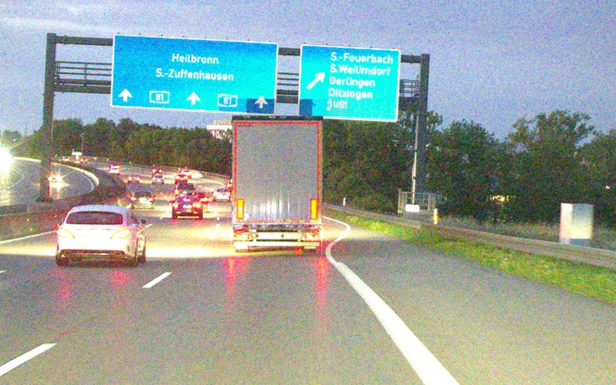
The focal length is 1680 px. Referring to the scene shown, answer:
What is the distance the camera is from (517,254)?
40.5 meters

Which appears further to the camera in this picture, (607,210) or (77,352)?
(607,210)

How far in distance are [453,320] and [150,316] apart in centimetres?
410

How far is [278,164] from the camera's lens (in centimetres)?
4611

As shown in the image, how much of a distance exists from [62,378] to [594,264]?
19367 mm

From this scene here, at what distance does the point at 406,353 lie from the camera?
17.2 metres

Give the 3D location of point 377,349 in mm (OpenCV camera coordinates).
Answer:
(723, 1633, 17581)

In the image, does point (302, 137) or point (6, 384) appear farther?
point (302, 137)

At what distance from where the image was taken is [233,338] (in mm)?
19093

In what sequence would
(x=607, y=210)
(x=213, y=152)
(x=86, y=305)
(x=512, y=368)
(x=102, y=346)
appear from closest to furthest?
(x=512, y=368) < (x=102, y=346) < (x=86, y=305) < (x=607, y=210) < (x=213, y=152)

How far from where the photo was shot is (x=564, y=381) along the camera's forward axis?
1454cm

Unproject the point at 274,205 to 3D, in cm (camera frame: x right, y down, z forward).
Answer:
(-93, 36, 4614)

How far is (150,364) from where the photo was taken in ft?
52.9

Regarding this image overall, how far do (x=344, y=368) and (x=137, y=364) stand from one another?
1.99 metres

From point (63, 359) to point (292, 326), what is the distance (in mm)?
4937

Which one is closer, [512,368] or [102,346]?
[512,368]

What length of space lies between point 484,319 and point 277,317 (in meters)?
2.78

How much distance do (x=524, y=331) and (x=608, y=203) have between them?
18.9m

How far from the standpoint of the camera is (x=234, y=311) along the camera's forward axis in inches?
938

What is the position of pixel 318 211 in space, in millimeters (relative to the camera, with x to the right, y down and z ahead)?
(278, 513, 46133)

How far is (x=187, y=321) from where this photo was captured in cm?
2178

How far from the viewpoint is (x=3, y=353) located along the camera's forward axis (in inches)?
668

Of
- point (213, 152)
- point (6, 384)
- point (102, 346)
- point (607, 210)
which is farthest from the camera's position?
point (213, 152)
